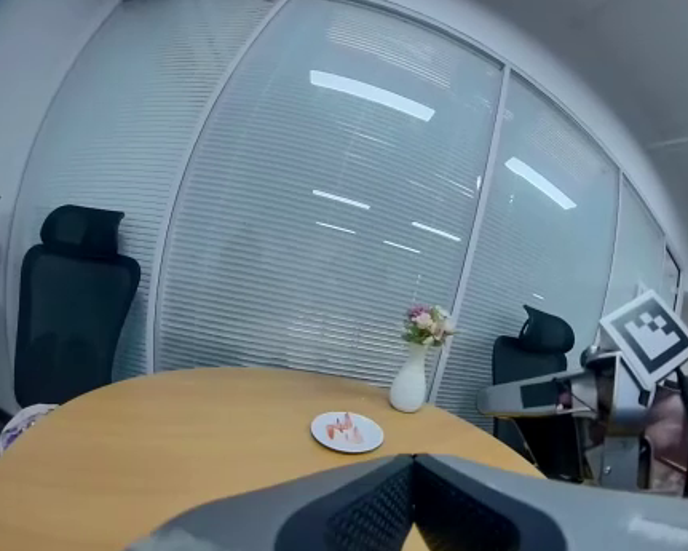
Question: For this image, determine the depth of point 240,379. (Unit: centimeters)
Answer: I'd estimate 61.3 cm.

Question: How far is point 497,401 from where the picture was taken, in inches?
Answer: About 6.1 in.

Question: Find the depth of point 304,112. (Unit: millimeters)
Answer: 848 mm or so.

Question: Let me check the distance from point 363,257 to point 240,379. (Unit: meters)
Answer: Looks like 0.540 m.

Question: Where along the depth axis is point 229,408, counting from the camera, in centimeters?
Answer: 46.1 cm from the camera.

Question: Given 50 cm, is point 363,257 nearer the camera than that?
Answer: no

